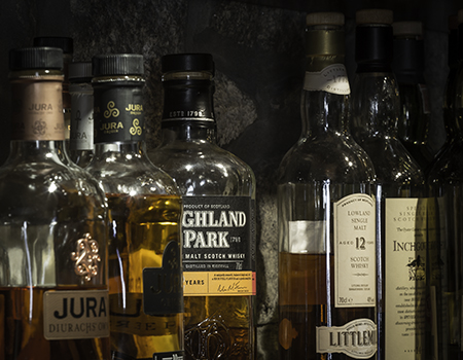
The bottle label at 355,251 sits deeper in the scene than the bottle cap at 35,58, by 6 in.
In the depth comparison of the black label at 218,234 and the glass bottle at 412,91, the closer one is the black label.
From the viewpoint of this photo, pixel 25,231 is 27 in away.
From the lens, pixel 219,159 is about 34 in away.
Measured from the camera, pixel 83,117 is 32 in away.
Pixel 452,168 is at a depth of 36 in.
